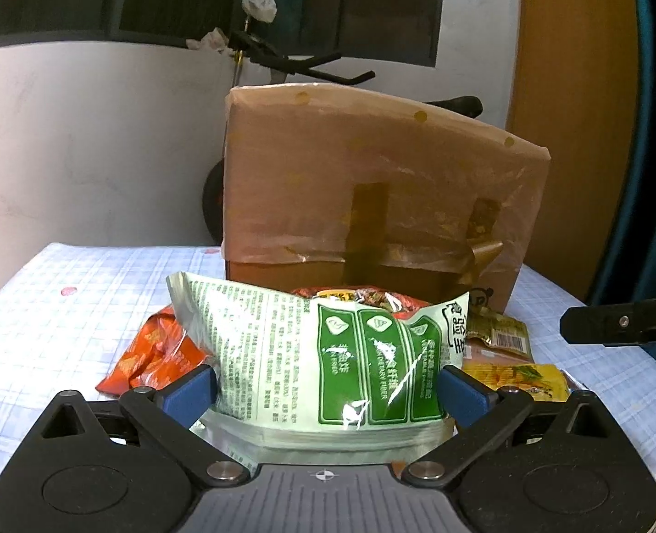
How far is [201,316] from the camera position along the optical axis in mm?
124

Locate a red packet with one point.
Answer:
(355, 295)

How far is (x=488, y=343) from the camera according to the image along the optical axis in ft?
0.811

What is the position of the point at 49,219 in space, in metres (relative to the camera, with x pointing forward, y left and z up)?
(0.709, 0.764, 0.142)

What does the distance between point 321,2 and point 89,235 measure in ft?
4.153

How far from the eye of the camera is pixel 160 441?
2.49 inches

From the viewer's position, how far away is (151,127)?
0.945m

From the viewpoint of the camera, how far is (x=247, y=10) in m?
1.118

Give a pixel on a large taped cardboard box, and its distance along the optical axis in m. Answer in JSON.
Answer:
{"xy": [378, 171], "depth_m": 0.244}

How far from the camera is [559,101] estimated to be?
1.810 feet

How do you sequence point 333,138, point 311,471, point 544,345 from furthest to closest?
point 544,345 → point 333,138 → point 311,471

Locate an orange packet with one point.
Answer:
(153, 358)

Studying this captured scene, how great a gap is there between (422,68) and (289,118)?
3.503 feet

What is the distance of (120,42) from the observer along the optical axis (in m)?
0.731

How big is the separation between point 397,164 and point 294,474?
226 millimetres

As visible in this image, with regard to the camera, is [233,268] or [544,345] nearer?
[233,268]

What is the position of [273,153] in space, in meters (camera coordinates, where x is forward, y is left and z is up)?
(0.230, 0.038, 0.079)

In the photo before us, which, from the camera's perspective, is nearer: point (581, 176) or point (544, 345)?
point (544, 345)

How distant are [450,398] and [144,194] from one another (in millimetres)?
1139

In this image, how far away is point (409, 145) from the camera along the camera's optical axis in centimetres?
23.7
